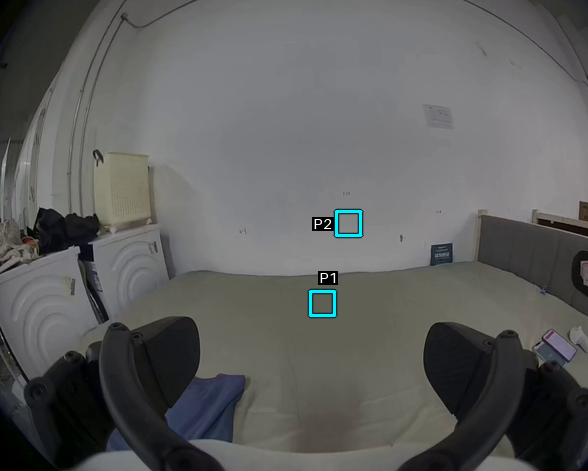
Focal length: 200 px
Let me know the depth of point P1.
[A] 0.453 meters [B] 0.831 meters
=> [B]
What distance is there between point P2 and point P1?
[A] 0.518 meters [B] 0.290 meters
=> [A]
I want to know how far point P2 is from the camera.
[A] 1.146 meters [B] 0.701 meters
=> [A]
